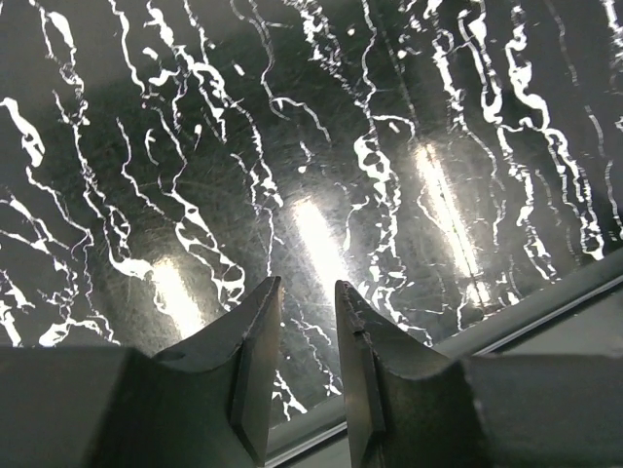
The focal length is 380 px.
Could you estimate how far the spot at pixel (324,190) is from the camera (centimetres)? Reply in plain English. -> Relative to the camera, the spot at pixel (324,190) sits at a depth of 32.8cm.
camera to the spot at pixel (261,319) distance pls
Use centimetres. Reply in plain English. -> The camera sees the spot at pixel (261,319) at a depth of 9.8cm.
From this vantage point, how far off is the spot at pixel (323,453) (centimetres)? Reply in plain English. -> The spot at pixel (323,453) sits 33.3cm from the camera.
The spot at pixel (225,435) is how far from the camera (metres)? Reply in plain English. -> Along the camera's viewing axis, the spot at pixel (225,435) is 0.064m out.
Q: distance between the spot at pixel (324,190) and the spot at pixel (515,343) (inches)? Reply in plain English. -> The distance from the spot at pixel (324,190) to the spot at pixel (515,343) is 9.3in.
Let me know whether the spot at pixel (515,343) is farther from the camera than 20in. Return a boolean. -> false
